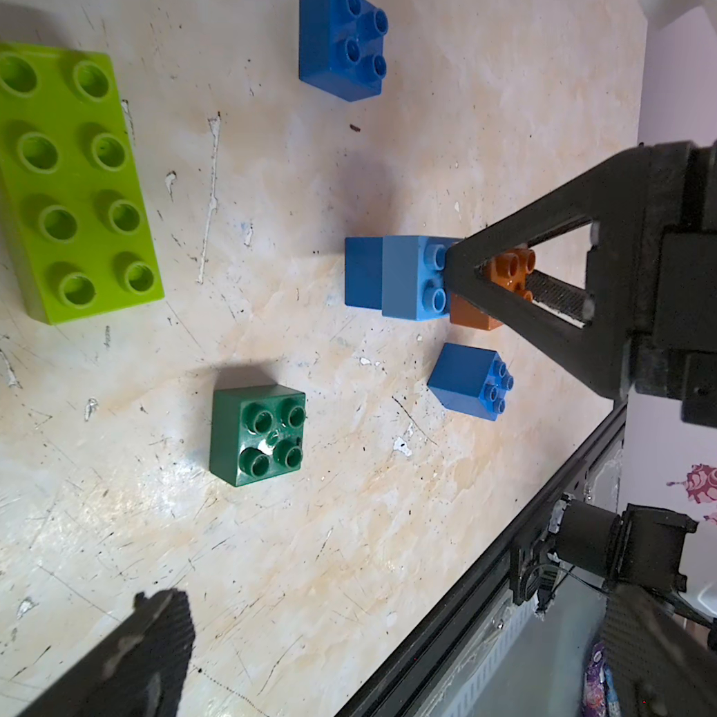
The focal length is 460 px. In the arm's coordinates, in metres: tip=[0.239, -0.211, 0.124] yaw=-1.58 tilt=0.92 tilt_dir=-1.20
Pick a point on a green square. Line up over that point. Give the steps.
Green square: pixel (256, 450)
Spot straight below the gripper: (147, 470)
Gap right in the picture ~ 0.031 m
Gap up in the picture ~ 0.002 m
Picture right, in the arm's axes = (cos(yaw), sin(yaw)) = (cos(-1.58), sin(-1.58)) = (-0.009, -1.000)
Picture up, in the arm's axes = (-sin(yaw), cos(yaw)) = (1.000, -0.009)
Move = gap right * picture right + gap up * picture up = 0.031 * (-0.009, -1.000) + 0.002 * (1.000, -0.009) = (0.002, -0.031) m
Target = tip + move = (0.239, -0.211) + (0.002, -0.031) = (0.241, -0.242) m
Distance to move = sqrt(0.002**2 + (-0.031)**2) = 0.031 m
Lined up before moving (within 0.02 m)? 0.031 >= 0.02, so no
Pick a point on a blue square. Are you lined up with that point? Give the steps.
Blue square: pixel (343, 24)
Spot straight below the gripper: (147, 470)
Gap right in the picture ~ 0.079 m
Gap up in the picture ~ 0.157 m
Picture right, in the arm's axes = (cos(yaw), sin(yaw)) = (cos(-1.58), sin(-1.58)) = (-0.009, -1.000)
Picture up, in the arm's axes = (-sin(yaw), cos(yaw)) = (1.000, -0.009)
Move = gap right * picture right + gap up * picture up = 0.079 * (-0.009, -1.000) + 0.157 * (1.000, -0.009) = (0.156, -0.080) m
Target = tip + move = (0.239, -0.211) + (0.156, -0.080) = (0.395, -0.291) m
Distance to move = sqrt(0.156**2 + (-0.080)**2) = 0.175 m
Lined up (within 0.02 m)? 0.175 >= 0.02, so no
